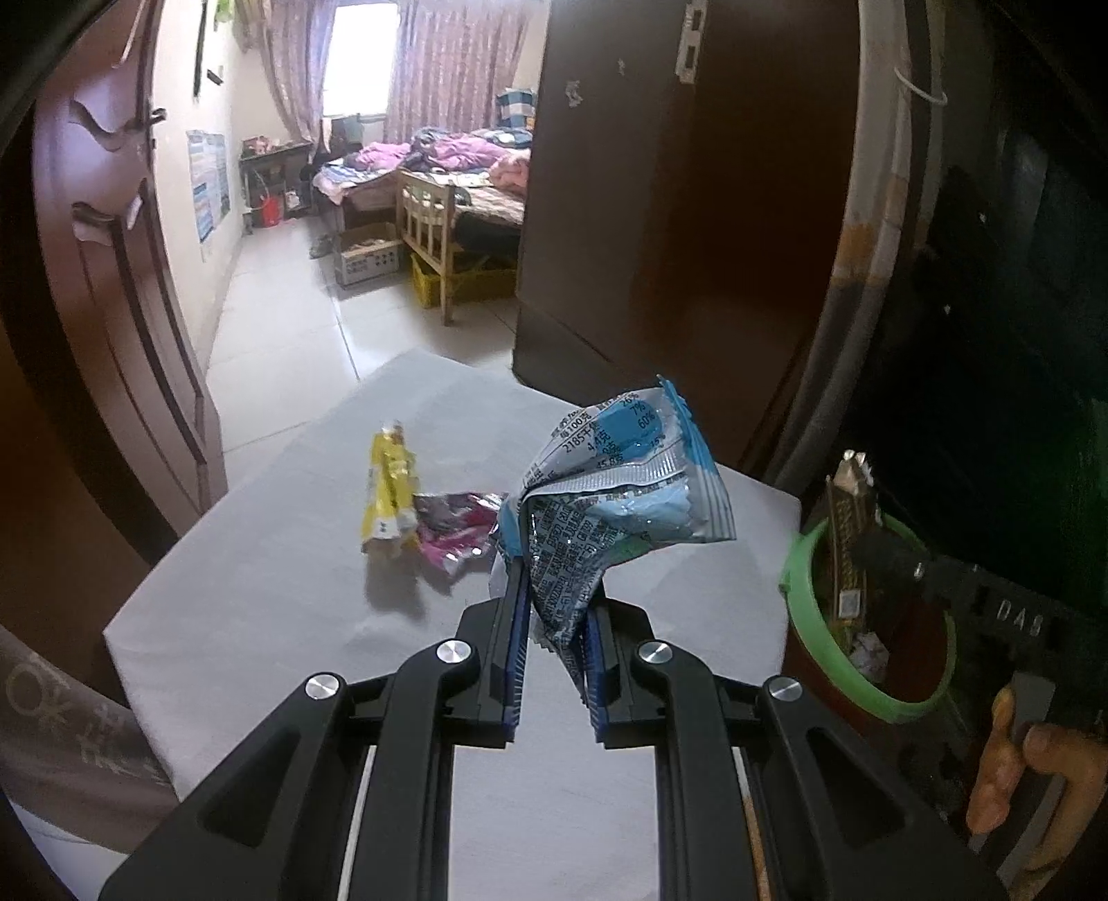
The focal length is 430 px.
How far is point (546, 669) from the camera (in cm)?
28.2
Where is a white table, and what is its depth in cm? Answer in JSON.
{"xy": [277, 624], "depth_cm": 26.3}
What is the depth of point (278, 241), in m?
2.325
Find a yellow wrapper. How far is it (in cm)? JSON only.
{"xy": [389, 493], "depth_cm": 31.6}
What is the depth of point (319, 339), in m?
1.391
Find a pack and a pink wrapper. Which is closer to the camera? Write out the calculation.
Pack: at (850, 527), depth ≈ 16.8 cm
Pink wrapper: at (457, 534), depth ≈ 33.6 cm
Comparison: 16.8 < 33.6
Closer to the camera: pack
